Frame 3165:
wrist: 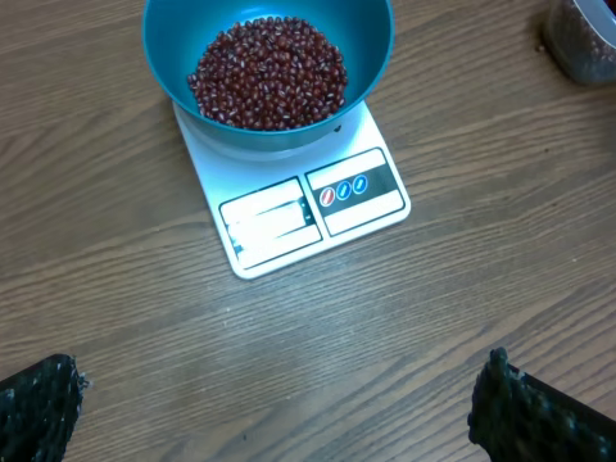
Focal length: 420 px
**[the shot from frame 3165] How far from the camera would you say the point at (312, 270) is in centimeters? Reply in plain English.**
The depth of the point at (312, 270) is 33.6 cm.

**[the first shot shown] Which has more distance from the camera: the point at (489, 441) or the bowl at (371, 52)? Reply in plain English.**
Between the point at (489, 441) and the bowl at (371, 52), the one that lies farther from the camera is the bowl at (371, 52).

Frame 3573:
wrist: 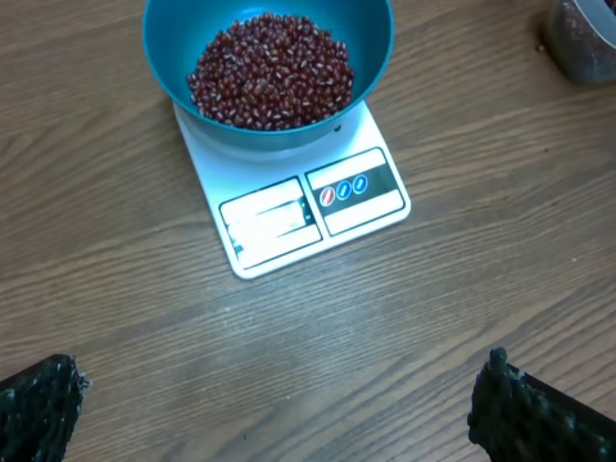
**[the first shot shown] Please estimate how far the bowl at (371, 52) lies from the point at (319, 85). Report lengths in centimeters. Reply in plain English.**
Taking depth into account, the bowl at (371, 52) and the point at (319, 85) are 4.6 cm apart.

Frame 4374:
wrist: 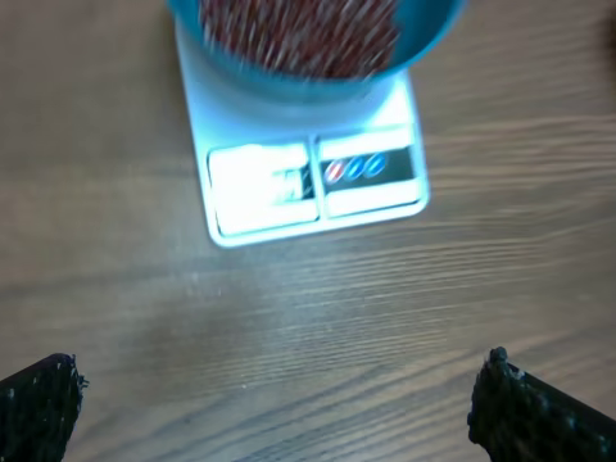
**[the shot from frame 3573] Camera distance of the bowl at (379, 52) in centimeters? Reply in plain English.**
Relative to the camera, the bowl at (379, 52) sits at a depth of 28.8 cm.

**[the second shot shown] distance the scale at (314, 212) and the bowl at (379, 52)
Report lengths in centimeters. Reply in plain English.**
The 3D distance between the scale at (314, 212) and the bowl at (379, 52) comes to 12.3 cm.

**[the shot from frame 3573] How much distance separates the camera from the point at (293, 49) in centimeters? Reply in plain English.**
Seen from the camera, the point at (293, 49) lies at a depth of 32.8 cm.

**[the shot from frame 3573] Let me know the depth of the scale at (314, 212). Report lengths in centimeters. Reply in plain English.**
As far as I can tell, the scale at (314, 212) is 33.1 cm from the camera.

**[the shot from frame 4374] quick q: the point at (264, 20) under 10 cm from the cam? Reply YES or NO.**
NO

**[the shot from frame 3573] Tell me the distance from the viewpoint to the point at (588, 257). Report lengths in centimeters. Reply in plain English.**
The range from the camera to the point at (588, 257) is 35.8 cm.

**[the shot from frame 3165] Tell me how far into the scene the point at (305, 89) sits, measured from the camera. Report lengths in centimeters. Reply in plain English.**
The point at (305, 89) sits 32.3 cm from the camera.

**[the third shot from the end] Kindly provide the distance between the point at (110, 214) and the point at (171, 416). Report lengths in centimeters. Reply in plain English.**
From the point at (110, 214) to the point at (171, 416) it is 16.7 cm.

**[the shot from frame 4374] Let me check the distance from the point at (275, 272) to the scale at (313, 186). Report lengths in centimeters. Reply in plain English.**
The distance separating the point at (275, 272) and the scale at (313, 186) is roughly 6.4 cm.

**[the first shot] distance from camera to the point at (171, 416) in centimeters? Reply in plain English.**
The point at (171, 416) is at a depth of 29.8 cm.

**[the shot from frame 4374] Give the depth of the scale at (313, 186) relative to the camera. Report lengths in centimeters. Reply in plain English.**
Along the camera's viewing axis, the scale at (313, 186) is 28.0 cm out.

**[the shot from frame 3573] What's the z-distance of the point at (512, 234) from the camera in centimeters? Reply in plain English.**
Along the camera's viewing axis, the point at (512, 234) is 35.8 cm out.

